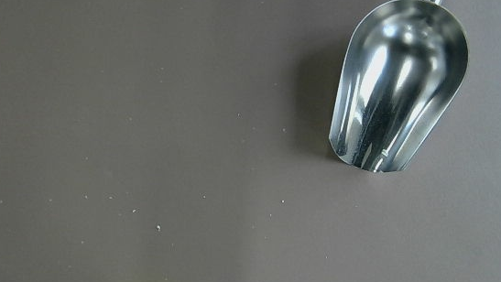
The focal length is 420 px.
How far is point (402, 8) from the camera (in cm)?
34.5
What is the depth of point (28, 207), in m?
0.383
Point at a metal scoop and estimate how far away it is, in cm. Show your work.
Position in the image: (406, 58)
Opposite edges: (361, 22), (467, 50)
Size in pixels = sqrt((467 - 361)^2 + (50 - 22)^2) = 110 px
True size: about 8.7 cm
Distance = focal length * true size / size in pixels = 420 * 8.7 / 110 = 33.2 cm
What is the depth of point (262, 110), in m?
0.383
